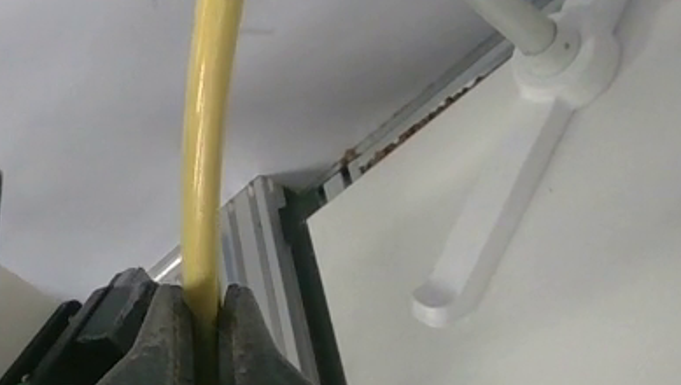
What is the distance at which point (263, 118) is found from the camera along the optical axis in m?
0.656

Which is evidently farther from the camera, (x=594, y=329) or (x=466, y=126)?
(x=466, y=126)

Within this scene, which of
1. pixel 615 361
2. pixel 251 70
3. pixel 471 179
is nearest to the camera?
pixel 615 361

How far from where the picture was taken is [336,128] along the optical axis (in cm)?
68.5

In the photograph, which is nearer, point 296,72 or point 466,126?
point 466,126

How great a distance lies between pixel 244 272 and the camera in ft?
2.217

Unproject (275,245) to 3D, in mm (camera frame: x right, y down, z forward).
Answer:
(-59, 47, 662)

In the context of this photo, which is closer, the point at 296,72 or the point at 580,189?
the point at 580,189

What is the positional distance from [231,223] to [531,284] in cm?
31.9

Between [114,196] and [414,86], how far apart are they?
0.290 metres

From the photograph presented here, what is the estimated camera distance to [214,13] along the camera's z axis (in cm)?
11.4

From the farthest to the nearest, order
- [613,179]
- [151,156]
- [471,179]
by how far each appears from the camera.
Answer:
[151,156] → [471,179] → [613,179]

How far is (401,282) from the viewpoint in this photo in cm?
55.2

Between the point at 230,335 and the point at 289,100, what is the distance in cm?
54.3

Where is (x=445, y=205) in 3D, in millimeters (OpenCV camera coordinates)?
(71, 9, 547)

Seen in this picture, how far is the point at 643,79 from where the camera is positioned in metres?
0.481

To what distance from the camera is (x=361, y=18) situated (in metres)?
0.597

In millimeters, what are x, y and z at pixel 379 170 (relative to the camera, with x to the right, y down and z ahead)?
(27, -17, 607)

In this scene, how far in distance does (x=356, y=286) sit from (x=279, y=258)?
0.098 metres

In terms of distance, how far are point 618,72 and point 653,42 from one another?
2.5 cm

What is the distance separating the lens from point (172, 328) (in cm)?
11.2

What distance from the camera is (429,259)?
54.1 cm

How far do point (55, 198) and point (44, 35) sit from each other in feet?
0.624
